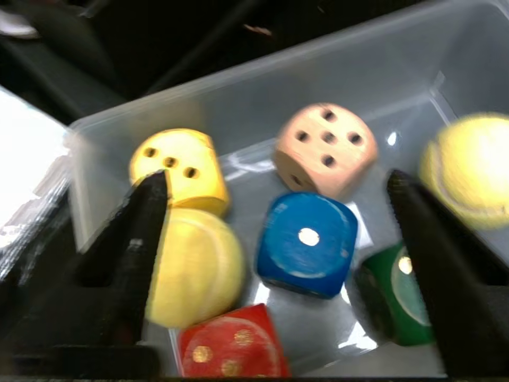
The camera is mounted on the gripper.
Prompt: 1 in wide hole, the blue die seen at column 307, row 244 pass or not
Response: No

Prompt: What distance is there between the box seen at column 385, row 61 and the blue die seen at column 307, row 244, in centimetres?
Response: 13.7 cm

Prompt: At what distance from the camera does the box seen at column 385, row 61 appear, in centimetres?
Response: 23.3 cm

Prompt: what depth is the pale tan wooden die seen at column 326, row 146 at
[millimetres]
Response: 215 mm

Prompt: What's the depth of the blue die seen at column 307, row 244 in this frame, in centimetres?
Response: 19.0 cm

